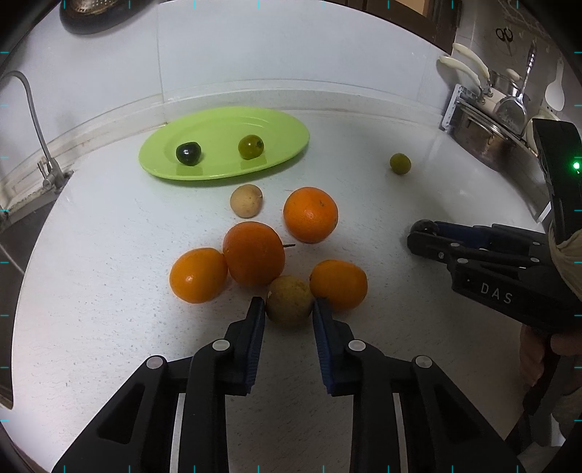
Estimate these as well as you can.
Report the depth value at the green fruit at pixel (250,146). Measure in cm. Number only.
21.4
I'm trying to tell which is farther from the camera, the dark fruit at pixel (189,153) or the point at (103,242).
dark fruit at pixel (189,153)
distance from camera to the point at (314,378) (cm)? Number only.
11.0
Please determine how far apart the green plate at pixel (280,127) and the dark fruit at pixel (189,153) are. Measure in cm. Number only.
13.7
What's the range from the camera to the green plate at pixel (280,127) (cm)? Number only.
27.9
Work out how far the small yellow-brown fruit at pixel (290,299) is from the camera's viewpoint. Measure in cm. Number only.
11.3
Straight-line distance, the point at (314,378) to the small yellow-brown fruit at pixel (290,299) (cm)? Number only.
4.9
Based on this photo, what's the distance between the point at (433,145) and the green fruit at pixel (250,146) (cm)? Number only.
40.2
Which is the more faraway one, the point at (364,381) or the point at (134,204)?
point at (134,204)
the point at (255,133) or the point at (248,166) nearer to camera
point at (248,166)
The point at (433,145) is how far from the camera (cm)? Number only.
37.1
